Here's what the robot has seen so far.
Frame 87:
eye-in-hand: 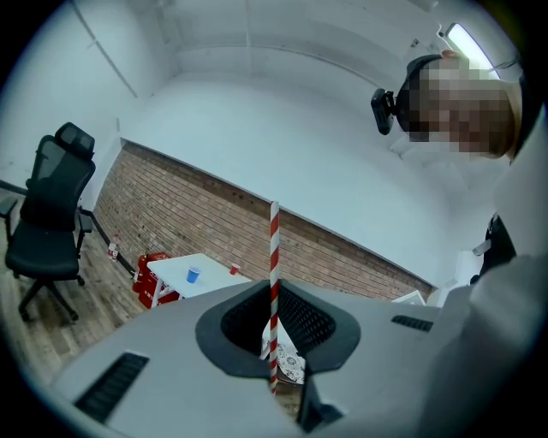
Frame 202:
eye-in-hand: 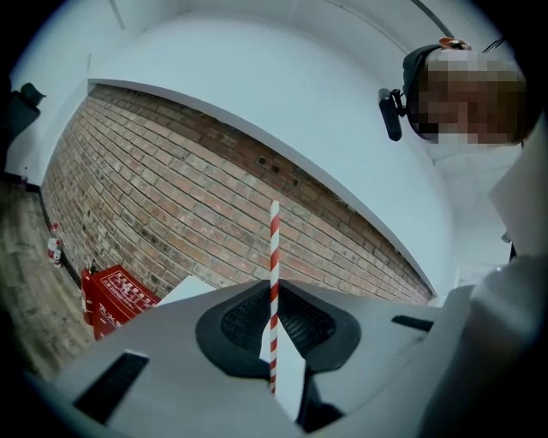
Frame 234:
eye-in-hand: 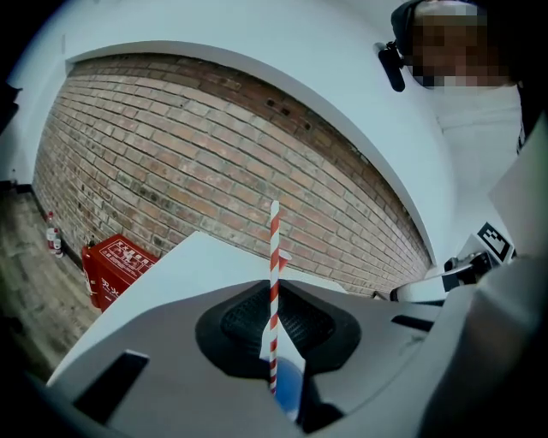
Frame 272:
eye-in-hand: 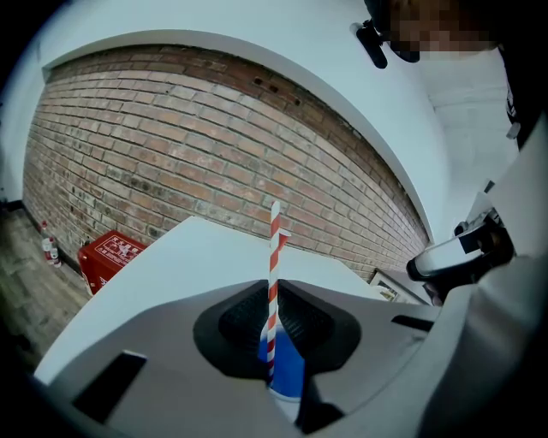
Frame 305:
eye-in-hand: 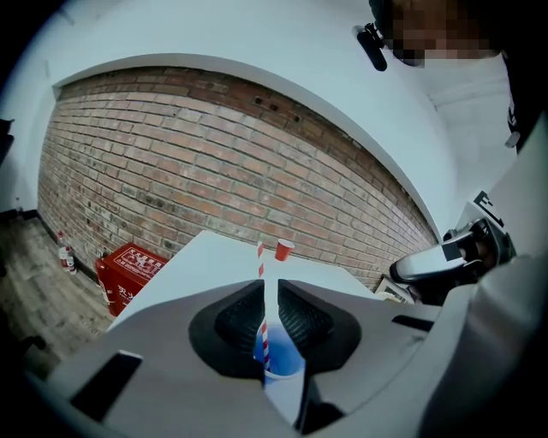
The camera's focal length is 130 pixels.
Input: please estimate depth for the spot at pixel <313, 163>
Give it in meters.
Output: 0.604 metres
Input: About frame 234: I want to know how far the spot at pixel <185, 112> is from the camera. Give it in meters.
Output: 0.400 metres
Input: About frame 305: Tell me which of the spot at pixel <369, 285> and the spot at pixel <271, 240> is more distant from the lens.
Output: the spot at pixel <369, 285>
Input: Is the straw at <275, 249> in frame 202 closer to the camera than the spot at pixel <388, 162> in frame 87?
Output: yes
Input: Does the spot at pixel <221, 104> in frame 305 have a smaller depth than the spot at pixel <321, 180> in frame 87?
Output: yes
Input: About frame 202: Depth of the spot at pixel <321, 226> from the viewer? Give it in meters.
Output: 0.679 metres
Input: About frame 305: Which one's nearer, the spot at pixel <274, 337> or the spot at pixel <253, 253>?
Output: the spot at pixel <274, 337>
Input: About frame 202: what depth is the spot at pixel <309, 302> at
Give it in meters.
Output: 0.069 metres
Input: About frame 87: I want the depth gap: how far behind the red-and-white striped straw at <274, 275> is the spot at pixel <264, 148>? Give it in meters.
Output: 1.063 metres
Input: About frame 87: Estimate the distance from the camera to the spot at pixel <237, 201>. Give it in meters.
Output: 1.214 metres
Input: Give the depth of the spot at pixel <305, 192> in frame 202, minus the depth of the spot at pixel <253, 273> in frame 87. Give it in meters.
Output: -0.454 metres
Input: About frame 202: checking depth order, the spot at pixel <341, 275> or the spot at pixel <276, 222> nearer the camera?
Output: the spot at pixel <276, 222>
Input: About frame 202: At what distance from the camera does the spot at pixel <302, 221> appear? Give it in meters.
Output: 0.654 metres
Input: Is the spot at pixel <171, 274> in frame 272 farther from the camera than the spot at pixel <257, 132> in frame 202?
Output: no
